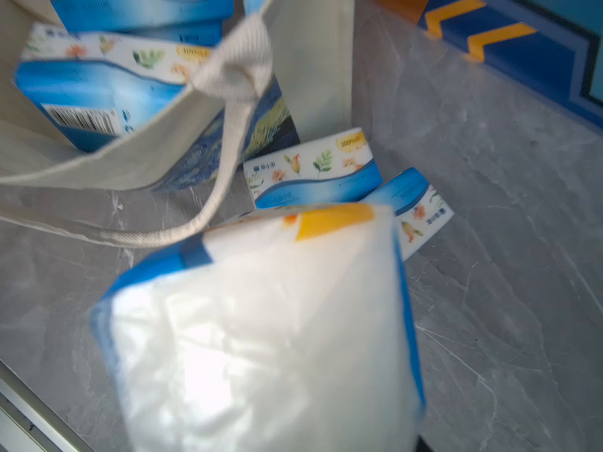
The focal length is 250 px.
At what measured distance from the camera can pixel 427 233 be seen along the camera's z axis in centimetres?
25.5

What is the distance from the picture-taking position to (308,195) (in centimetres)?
25.4

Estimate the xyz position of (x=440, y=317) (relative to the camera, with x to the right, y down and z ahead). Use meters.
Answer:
(0.175, 0.107, 0.323)

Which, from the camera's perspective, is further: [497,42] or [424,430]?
[497,42]

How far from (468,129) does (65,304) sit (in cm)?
59.5

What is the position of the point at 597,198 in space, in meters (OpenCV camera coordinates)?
(0.437, -0.038, 0.380)

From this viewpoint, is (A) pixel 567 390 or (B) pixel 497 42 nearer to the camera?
(A) pixel 567 390

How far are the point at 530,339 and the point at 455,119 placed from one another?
0.989 ft

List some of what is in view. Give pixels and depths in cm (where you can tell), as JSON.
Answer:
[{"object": "handle", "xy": [225, 157]}, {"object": "floor packs", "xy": [315, 172], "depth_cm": 26.3}]

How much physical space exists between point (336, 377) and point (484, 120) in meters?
0.476

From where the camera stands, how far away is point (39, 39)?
193 millimetres

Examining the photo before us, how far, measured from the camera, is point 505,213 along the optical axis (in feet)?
1.197

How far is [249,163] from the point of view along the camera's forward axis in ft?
0.839

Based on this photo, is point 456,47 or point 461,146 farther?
point 456,47

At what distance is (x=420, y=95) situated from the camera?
0.407m

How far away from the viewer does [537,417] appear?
0.994ft

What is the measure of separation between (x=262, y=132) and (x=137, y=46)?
118 mm

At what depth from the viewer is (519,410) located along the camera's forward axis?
0.304m
